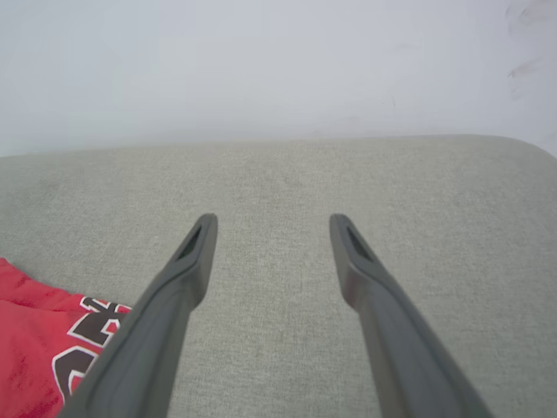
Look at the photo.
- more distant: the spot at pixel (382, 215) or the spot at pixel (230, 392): The spot at pixel (382, 215).
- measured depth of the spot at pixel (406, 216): 0.29 meters.
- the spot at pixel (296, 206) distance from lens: 0.32 meters.
